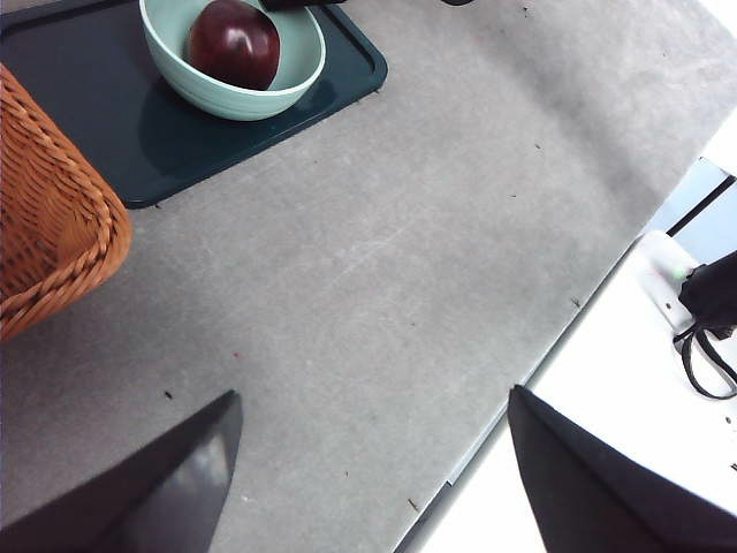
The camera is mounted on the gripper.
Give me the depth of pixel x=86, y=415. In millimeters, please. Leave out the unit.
276

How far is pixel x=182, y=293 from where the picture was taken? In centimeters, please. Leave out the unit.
32.1

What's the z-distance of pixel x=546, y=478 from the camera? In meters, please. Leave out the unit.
0.099

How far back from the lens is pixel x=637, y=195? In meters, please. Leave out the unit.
0.526

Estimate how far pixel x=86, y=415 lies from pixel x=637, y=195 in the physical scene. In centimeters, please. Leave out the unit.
50.6

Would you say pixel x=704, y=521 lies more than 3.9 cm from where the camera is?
Yes.

